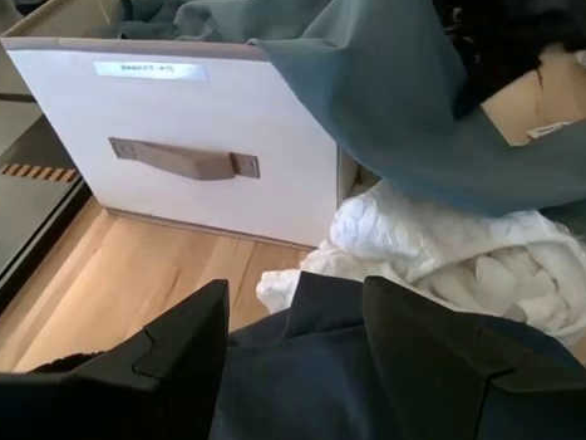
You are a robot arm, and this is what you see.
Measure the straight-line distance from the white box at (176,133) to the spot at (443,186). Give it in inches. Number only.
8.0
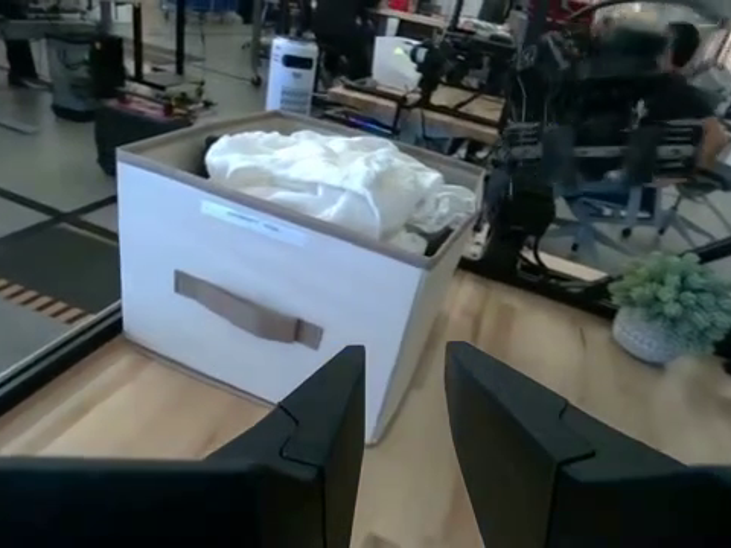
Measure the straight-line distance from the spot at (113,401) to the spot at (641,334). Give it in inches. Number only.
25.9
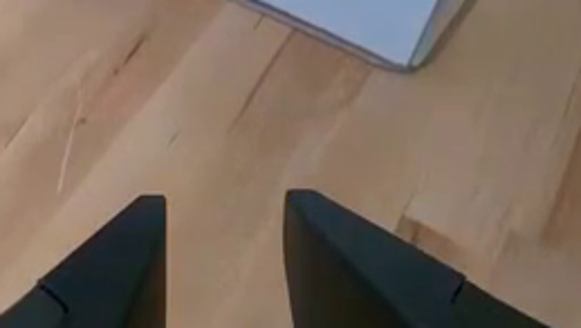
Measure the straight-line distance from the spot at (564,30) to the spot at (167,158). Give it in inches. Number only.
9.6
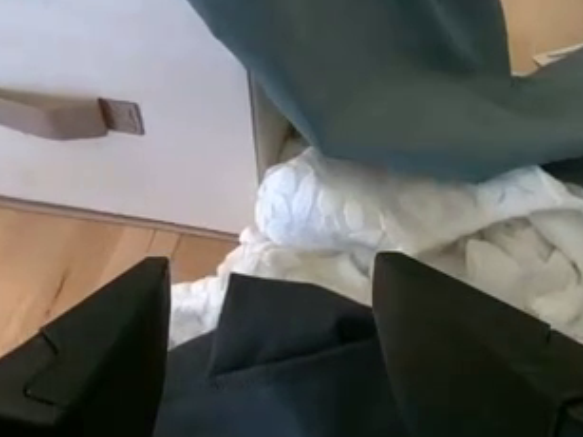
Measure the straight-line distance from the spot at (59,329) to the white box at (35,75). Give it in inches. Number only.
11.2
